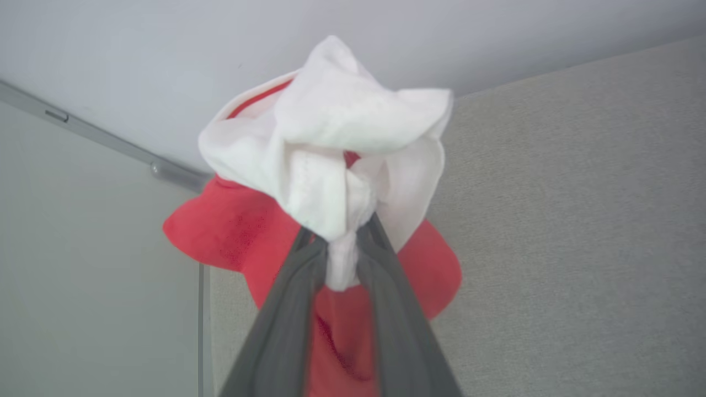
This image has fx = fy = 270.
1. Find the metal rail. Give the pixel, then the depth in m.
(165, 168), 0.69 m
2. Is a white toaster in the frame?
No
